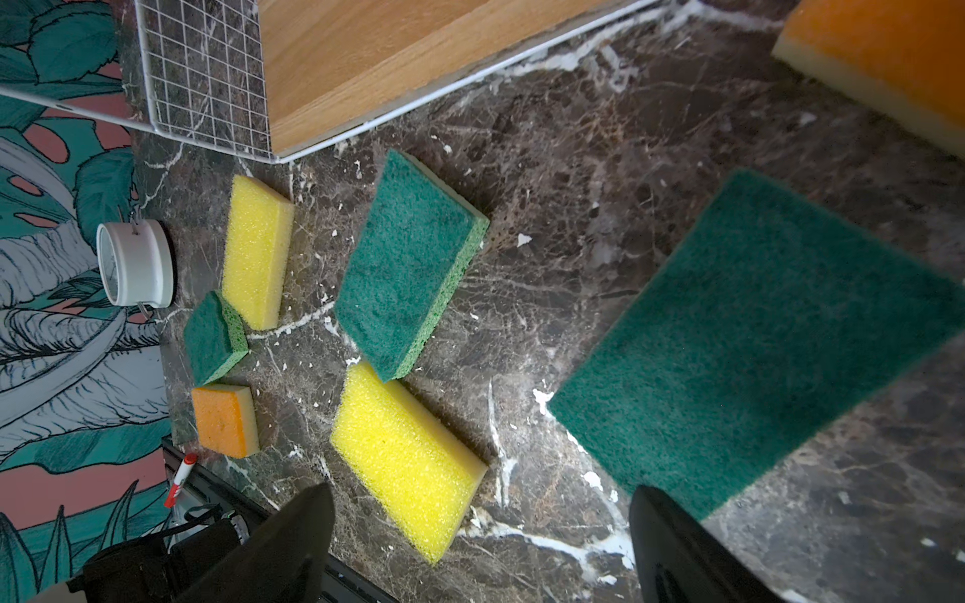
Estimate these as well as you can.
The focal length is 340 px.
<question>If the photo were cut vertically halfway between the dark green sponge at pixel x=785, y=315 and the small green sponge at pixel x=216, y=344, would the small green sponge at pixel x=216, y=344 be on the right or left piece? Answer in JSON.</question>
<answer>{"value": "left"}</answer>
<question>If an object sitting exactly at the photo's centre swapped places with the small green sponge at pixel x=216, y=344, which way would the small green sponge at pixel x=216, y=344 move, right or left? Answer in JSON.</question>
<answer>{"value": "right"}</answer>
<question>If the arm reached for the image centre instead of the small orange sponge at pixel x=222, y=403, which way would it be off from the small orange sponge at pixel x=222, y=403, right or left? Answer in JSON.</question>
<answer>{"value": "right"}</answer>
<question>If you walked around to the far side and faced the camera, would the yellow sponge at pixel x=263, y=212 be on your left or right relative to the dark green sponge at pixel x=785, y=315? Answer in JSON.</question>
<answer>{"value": "right"}</answer>
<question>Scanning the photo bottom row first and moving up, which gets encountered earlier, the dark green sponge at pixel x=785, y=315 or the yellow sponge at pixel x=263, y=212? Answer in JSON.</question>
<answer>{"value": "the dark green sponge"}</answer>
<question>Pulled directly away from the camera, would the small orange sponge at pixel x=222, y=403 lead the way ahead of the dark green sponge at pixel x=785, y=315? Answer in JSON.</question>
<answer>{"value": "yes"}</answer>
